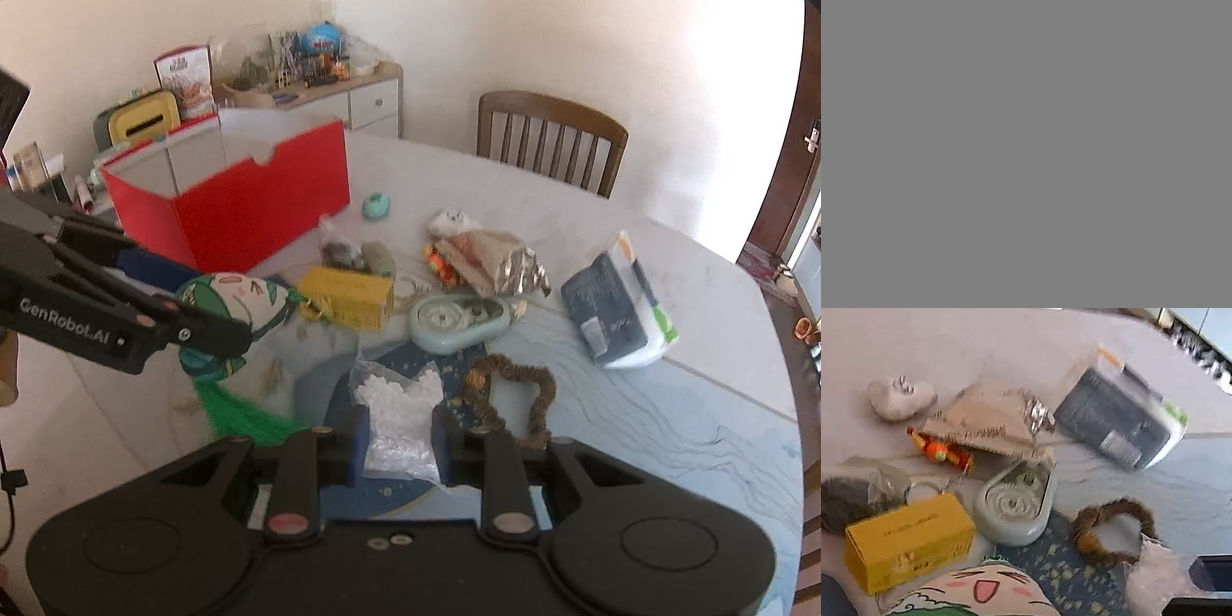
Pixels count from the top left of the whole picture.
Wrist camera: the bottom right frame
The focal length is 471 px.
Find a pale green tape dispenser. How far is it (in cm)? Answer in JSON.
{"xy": [1018, 500], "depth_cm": 31.8}
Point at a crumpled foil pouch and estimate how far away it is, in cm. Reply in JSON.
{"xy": [999, 421], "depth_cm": 33.4}
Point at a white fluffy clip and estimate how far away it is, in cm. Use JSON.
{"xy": [902, 397], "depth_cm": 36.4}
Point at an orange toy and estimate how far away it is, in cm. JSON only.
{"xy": [940, 450], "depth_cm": 33.7}
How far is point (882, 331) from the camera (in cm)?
48.3
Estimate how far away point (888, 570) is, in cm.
25.9
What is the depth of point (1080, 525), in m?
0.317
